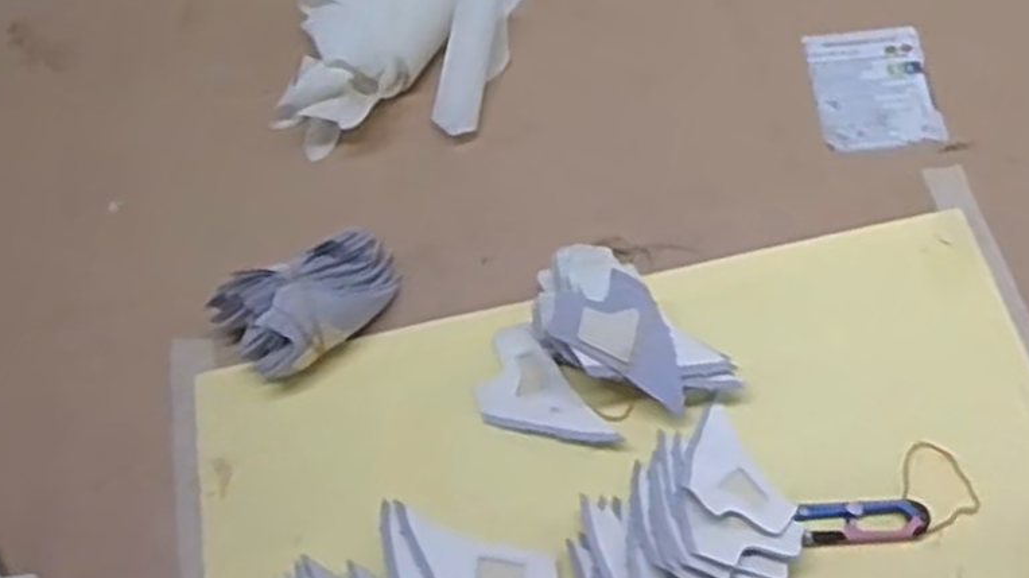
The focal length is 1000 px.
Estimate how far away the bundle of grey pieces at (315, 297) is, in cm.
54.3
